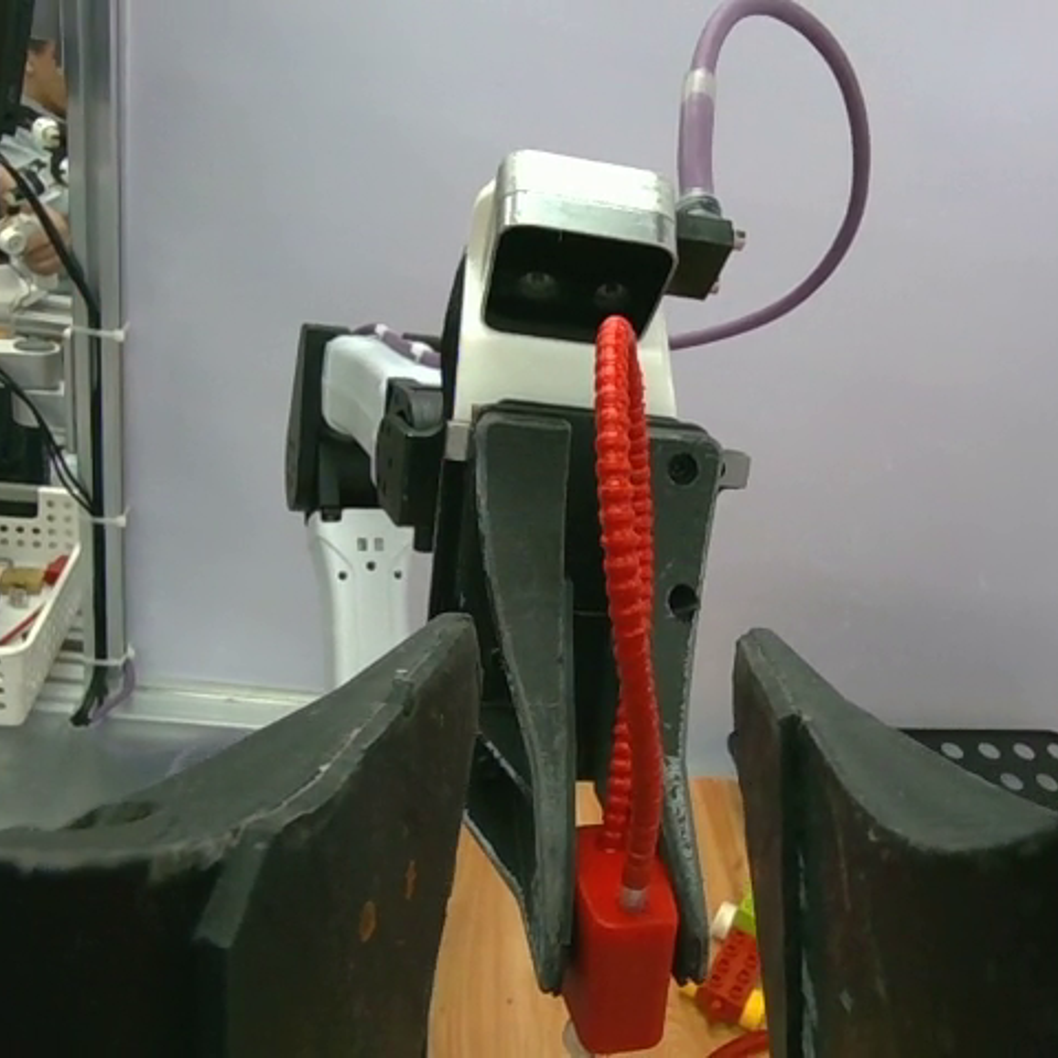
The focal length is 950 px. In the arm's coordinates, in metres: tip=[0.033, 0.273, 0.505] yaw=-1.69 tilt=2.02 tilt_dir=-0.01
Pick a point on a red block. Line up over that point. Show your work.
Red block: pixel (613, 990)
Where the gripper would land: (533, 947)
Gap right in the image ≈ 0.017 m
Gap up in the image ≈ -0.004 m
Image right, in the arm's axes = (cos(yaw), sin(yaw)) = (cos(-1.69), sin(-1.69)) = (-0.119, -0.993)
Image up, in the arm's axes = (-sin(yaw), cos(yaw)) = (0.993, -0.119)
Move = gap right × image right + gap up × image up = 0.017 × (-0.119, -0.993) + (-0.004) × (0.993, -0.119) = (-0.006, -0.016) m
Goal = tip + move = (0.033, 0.273) + (-0.006, -0.016) = (0.027, 0.257) m
Length of the move = √((-0.006)² + (-0.016)²) = 0.017 m
Already lined up (within 0.02 m)? 0.017 < 0.02, so yes
